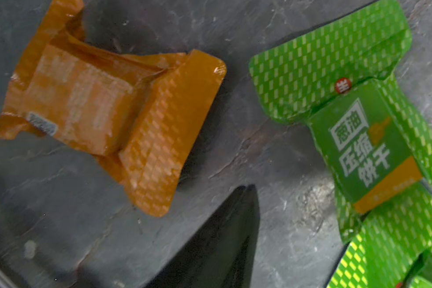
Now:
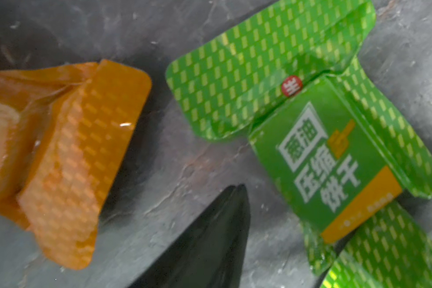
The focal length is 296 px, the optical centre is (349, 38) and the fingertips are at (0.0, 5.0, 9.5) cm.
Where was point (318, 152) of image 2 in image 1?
[360, 137]
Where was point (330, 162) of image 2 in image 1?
[368, 147]
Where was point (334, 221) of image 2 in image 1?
[366, 195]
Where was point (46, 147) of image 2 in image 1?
[145, 114]
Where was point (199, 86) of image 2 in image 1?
[272, 77]
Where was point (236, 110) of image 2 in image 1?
[297, 99]
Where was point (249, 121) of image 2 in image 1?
[308, 108]
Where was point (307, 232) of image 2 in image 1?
[340, 203]
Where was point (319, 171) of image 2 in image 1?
[359, 153]
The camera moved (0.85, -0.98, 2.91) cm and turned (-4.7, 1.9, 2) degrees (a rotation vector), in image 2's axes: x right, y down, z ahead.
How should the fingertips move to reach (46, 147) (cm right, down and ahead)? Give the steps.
Match in image 1: (145, 114)
Lens distortion: small
Corrected for the turn = (145, 114) rotated by (4.7, -1.9, -2) degrees = (137, 97)
Parallax in x = 137 − 46 = 91 px
Pixels from centre = 137 − 349 = -212 px
Depth = (focal length × move right − pixels from centre × move ahead) / parallax = (296 × 0.85 − (-212) × 2.91) / 91 = (251.6 − (-616.92)) / 91 = 868.52 / 91 = 9.5 cm
Right of the camera ≈ -9.7 cm
Down from the camera ≈ 3.3 cm
From the fingertips = (right, down, depth) − fingertips = (-9.7, 3.3, 9.5) − (0.0, 5.0, 9.5) = (-9.7, -1.7, 0.0) cm
Between the fingers? no
